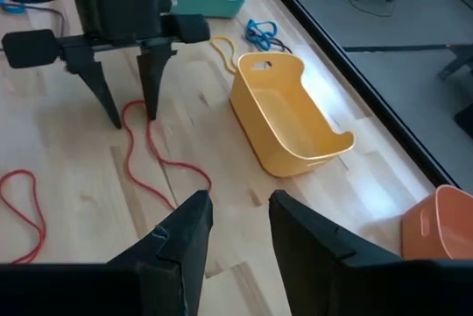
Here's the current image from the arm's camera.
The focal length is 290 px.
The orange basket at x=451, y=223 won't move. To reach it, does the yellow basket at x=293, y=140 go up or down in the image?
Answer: Down.
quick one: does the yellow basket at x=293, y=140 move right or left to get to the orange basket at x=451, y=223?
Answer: Right.
